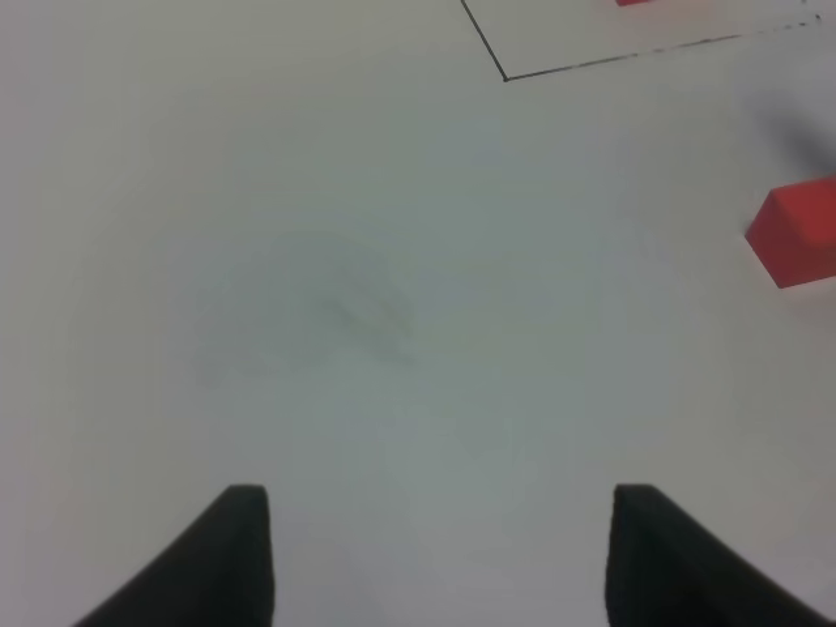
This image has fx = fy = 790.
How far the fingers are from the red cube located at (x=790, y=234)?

0.358 metres.

